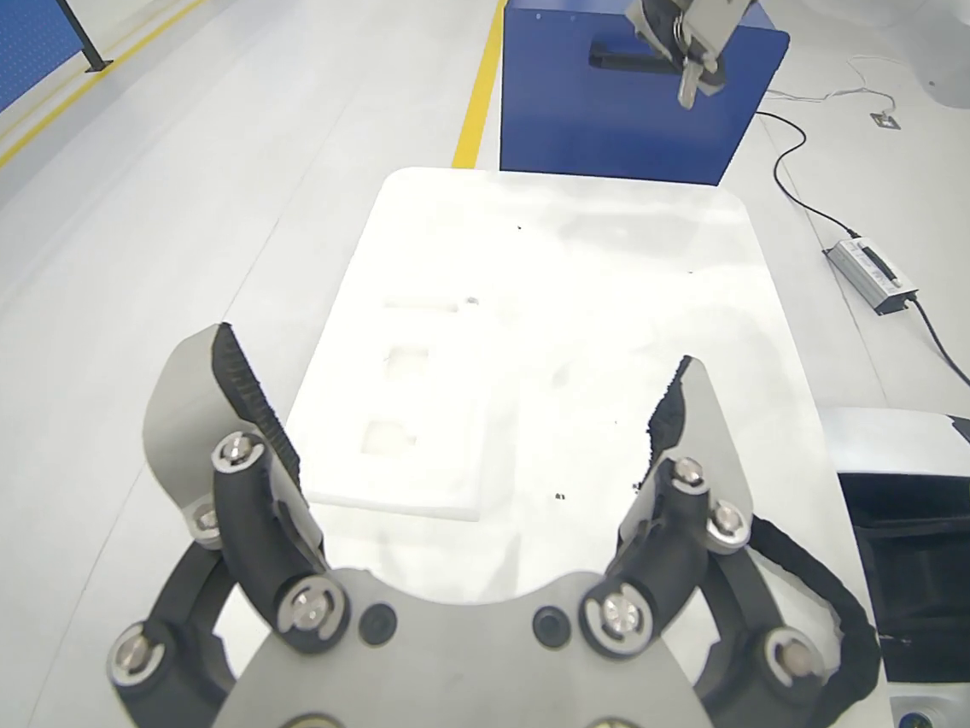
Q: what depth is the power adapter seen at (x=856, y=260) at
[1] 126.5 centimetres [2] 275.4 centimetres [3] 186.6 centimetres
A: [1]
